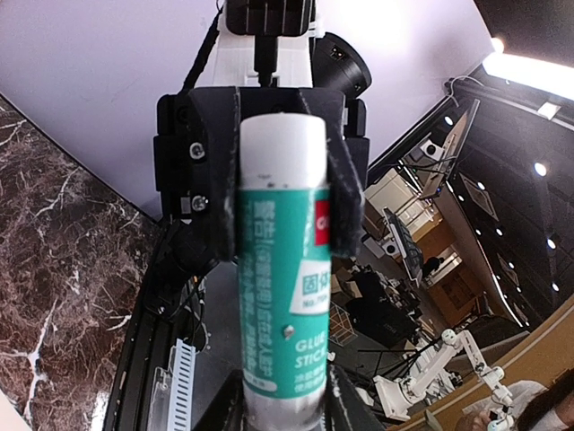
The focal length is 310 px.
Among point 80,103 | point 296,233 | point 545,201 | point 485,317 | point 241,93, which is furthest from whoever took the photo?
point 545,201

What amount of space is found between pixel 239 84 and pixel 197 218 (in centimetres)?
6.7

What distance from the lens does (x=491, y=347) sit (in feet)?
6.08

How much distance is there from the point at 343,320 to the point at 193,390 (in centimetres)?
265.4

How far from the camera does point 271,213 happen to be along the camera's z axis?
0.07 m

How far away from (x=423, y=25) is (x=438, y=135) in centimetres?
27.0

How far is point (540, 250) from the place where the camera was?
11.441ft

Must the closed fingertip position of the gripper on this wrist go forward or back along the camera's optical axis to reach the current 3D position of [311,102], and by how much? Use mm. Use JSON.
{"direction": "forward", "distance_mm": 19}

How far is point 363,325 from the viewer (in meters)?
3.37

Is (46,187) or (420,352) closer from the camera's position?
(46,187)

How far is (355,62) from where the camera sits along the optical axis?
194 millimetres

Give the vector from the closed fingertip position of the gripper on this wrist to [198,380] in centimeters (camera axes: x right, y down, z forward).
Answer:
(-13.5, 21.2, 35.2)

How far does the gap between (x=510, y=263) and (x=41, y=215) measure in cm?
631.2

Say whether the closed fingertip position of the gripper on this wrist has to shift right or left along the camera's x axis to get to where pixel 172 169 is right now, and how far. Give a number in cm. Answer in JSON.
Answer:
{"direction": "left", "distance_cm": 5.2}

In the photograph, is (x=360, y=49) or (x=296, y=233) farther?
(x=360, y=49)

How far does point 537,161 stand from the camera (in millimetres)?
2477

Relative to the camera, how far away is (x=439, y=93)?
0.64 meters

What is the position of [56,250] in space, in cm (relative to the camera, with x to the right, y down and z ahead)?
(-34.9, 5.2, 39.5)

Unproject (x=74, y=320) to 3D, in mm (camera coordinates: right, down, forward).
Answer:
(-285, 143, 347)

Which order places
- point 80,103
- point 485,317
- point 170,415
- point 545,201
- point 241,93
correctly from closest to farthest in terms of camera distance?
point 241,93 < point 170,415 < point 80,103 < point 485,317 < point 545,201

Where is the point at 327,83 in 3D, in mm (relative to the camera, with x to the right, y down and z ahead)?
(33, -91, 197)

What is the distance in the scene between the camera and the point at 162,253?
1.960 feet

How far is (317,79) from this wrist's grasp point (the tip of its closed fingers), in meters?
0.18

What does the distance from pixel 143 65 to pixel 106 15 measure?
0.489 feet

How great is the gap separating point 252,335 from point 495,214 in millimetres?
5573

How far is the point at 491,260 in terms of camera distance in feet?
16.69

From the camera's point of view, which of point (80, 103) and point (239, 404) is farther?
point (80, 103)
